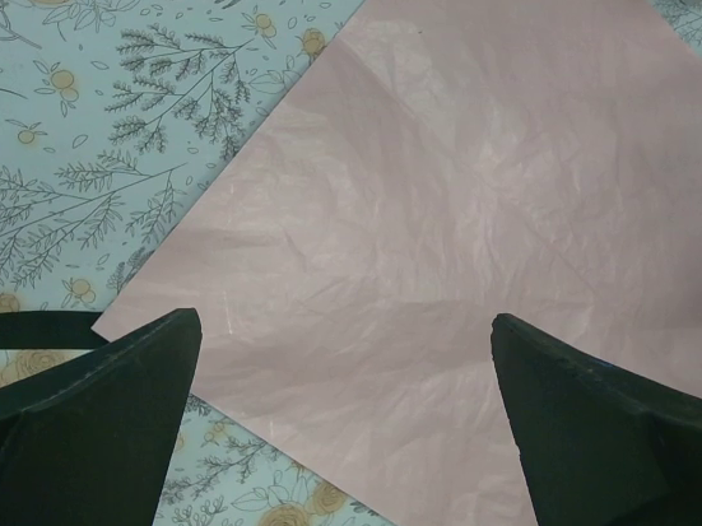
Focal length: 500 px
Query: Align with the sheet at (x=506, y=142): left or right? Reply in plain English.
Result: Pretty sure it's right.
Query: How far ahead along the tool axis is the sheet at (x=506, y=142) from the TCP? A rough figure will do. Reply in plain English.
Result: Something like 0.27 m.
